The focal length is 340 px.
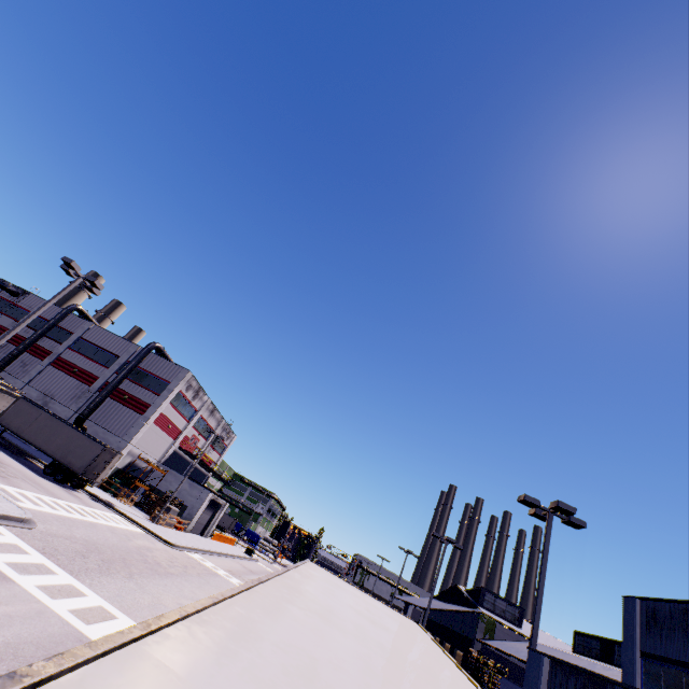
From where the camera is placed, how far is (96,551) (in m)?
16.9

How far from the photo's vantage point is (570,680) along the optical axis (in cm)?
953

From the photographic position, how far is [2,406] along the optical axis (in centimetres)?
953

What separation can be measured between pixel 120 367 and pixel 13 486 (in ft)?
81.8

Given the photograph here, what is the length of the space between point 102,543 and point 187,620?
23.3m

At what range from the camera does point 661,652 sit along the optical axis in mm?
15898

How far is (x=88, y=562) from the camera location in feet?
49.2

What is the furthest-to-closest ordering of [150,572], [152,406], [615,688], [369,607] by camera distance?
[152,406], [150,572], [615,688], [369,607]

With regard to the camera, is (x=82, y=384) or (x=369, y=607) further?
(x=82, y=384)

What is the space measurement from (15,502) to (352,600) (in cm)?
1908

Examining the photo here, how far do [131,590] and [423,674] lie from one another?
1675cm

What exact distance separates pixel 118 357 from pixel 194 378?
955 centimetres

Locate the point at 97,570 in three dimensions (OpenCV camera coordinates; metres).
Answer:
(-10.56, 9.64, 14.73)

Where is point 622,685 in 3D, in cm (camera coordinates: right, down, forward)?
(621, 761, 769)

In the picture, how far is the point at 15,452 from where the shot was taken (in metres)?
30.4

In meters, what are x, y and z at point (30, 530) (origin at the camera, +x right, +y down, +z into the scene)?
(-13.51, 7.99, 14.83)

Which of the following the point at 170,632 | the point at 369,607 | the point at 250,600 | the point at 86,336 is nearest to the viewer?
the point at 170,632

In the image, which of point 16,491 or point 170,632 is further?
point 16,491

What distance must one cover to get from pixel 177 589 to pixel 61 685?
22816mm

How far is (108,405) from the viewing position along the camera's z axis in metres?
40.0

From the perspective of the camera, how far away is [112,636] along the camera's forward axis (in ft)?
4.00

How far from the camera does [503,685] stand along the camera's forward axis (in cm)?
3475

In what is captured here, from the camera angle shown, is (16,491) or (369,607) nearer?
(369,607)
